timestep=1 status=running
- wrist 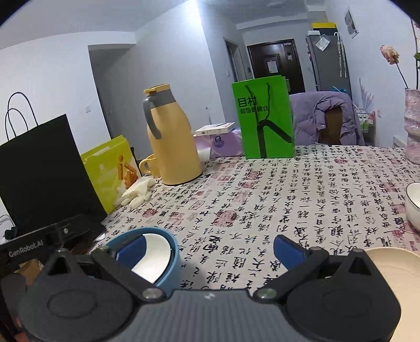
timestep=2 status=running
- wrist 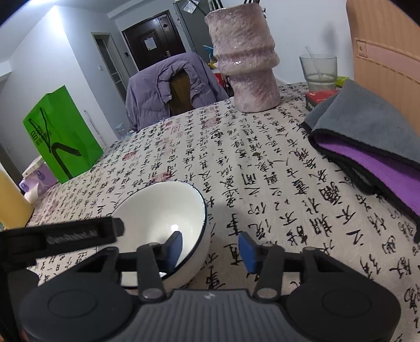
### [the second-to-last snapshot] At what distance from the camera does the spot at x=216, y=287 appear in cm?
25.7 cm

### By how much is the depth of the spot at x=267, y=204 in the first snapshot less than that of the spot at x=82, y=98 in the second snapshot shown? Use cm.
174.5 cm

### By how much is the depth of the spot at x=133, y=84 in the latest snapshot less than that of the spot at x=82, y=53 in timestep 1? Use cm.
92.1 cm

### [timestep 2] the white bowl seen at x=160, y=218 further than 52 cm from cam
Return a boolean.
False

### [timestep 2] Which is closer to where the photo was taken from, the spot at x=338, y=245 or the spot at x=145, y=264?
The spot at x=145, y=264

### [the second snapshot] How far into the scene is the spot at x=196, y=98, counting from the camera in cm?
98.9 cm

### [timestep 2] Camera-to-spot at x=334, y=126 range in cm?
19.0 cm

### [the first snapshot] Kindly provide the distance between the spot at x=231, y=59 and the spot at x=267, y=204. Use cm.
388.7 cm

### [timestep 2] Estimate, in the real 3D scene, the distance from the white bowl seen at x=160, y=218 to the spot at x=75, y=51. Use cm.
310.5 cm

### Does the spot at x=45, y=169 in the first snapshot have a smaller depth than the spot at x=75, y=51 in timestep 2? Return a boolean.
True

